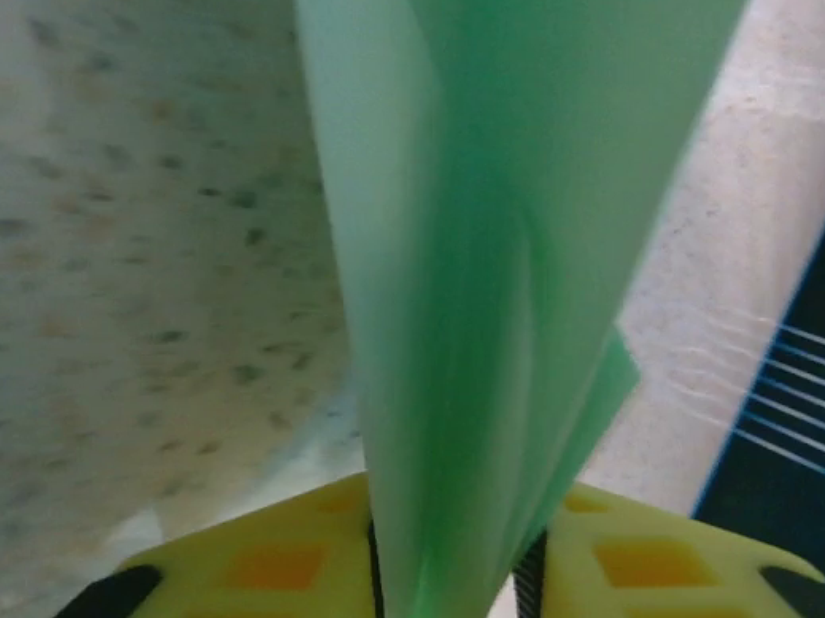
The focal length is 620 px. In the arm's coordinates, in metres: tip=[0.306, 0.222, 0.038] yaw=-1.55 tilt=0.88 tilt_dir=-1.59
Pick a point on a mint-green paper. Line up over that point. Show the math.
Mint-green paper: pixel (514, 43)
Going straight down, the gripper lands at: (456, 502)
Gap right in the picture ≈ 0.038 m
Gap up in the picture ≈ 0.059 m
Picture right, in the arm's axes = (cos(yaw), sin(yaw)) = (cos(-1.55), sin(-1.55)) = (0.021, -1.000)
Picture up, in the arm's axes = (-sin(yaw), cos(yaw)) = (1.000, 0.021)
Move = gap right × picture right + gap up × picture up = 0.038 × (0.021, -1.000) + 0.059 × (1.000, 0.021) = (0.060, -0.037) m
Target = tip + move = (0.306, 0.222) + (0.060, -0.037) = (0.366, 0.185) m
Distance to move = √(0.060² + (-0.037)²) = 0.070 m
Lined up before moving (within 0.02 m)? 0.070 ≥ 0.02, so no
